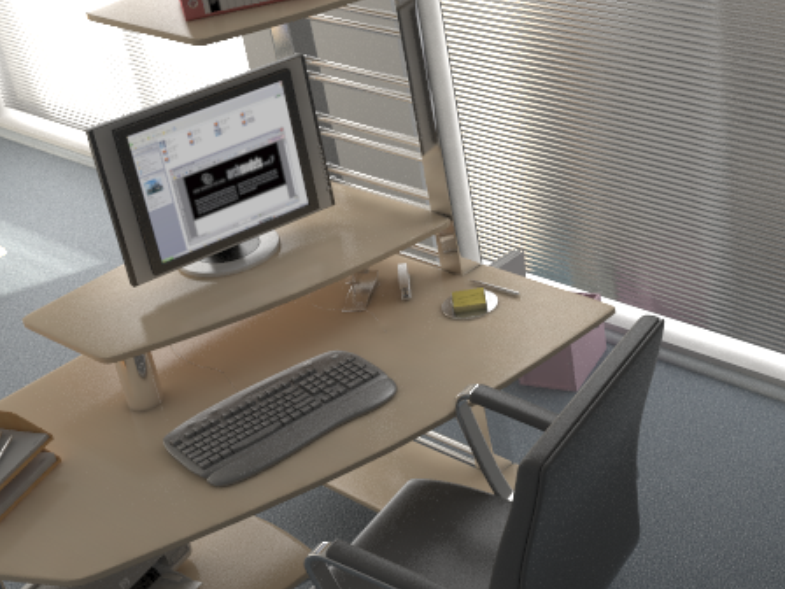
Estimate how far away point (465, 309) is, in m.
3.57
